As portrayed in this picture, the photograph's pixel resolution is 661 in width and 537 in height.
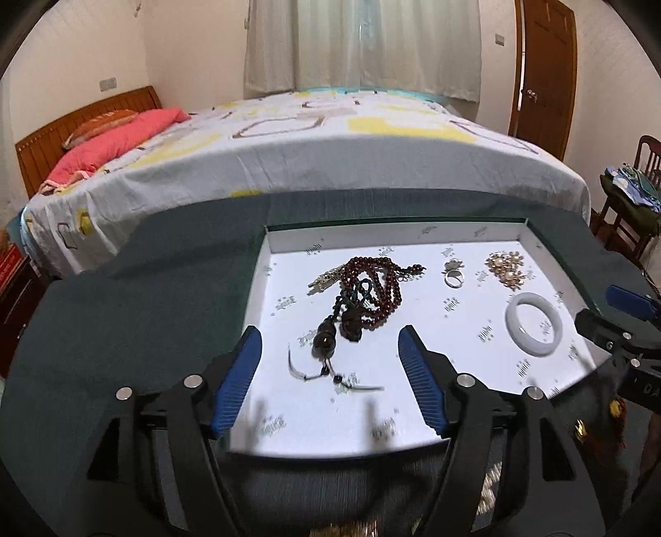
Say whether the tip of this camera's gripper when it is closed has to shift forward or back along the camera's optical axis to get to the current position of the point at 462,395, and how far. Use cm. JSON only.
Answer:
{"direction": "back", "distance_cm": 6.4}

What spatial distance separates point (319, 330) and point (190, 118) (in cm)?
162.1

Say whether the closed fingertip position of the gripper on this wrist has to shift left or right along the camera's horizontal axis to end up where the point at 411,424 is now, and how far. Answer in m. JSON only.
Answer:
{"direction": "right", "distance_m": 0.053}

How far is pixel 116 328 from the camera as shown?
0.648ft

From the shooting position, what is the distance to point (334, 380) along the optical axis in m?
0.17

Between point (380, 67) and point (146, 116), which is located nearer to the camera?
point (146, 116)

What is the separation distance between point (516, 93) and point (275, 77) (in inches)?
73.23

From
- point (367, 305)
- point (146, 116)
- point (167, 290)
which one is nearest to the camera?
point (367, 305)

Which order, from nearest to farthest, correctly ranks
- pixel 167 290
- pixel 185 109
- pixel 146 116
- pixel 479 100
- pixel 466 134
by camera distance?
pixel 167 290
pixel 466 134
pixel 146 116
pixel 479 100
pixel 185 109

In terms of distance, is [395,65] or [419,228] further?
[395,65]

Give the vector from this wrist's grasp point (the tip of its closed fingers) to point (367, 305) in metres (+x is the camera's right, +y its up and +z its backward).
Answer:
(0.031, 0.002, -0.084)

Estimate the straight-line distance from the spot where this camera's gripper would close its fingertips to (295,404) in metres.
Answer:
0.07

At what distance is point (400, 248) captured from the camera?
0.27 meters

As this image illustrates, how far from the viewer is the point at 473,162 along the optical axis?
39.0 cm

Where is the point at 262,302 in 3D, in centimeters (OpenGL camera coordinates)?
(-6.1, -3.2, -22.0)

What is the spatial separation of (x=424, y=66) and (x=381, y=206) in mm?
1586

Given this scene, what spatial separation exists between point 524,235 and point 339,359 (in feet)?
0.93

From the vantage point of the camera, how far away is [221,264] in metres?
0.28

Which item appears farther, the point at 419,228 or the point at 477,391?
the point at 419,228

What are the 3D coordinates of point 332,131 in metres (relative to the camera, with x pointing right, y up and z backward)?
(0.003, 0.249, -0.425)

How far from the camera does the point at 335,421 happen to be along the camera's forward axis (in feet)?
0.47

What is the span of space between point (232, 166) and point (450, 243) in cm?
38.9

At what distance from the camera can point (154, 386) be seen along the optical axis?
15.7 cm

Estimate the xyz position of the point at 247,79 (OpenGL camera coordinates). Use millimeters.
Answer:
(-583, 1303, -1351)

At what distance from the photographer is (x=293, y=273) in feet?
0.82

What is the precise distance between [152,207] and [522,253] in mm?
673

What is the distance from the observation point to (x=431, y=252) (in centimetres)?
26.3
